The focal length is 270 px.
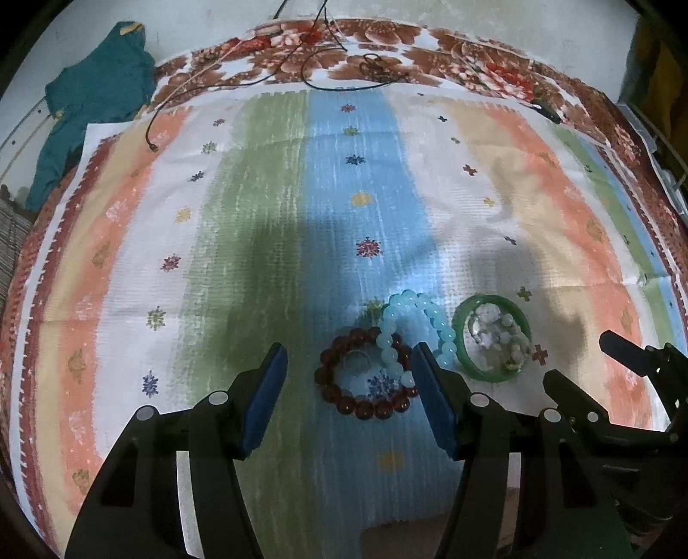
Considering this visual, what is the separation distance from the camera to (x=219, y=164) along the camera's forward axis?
267 millimetres

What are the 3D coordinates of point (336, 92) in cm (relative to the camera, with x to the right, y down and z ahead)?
(-2.1, -31.1, 34.8)

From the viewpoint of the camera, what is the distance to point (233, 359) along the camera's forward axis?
0.176 metres

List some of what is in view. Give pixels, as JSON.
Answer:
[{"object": "dark red bead bracelet", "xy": [365, 379]}, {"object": "pale blue bead bracelet", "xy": [413, 331]}]

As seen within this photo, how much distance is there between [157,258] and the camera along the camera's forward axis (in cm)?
21.1

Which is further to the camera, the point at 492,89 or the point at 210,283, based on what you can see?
the point at 492,89

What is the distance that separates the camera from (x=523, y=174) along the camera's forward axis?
0.277 m

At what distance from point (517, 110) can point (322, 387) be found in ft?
1.987

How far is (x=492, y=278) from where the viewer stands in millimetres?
208

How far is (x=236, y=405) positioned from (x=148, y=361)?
0.527 feet

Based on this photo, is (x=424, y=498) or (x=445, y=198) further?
(x=445, y=198)

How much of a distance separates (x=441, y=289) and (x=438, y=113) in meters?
0.302

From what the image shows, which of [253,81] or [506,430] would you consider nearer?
[506,430]

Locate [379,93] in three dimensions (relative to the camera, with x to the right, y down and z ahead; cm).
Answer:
(4.9, -31.1, 35.0)

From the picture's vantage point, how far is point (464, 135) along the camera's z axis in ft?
1.008

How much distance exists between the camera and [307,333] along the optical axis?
0.189 meters

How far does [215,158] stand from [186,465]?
12.81 inches

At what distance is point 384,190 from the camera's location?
251 mm
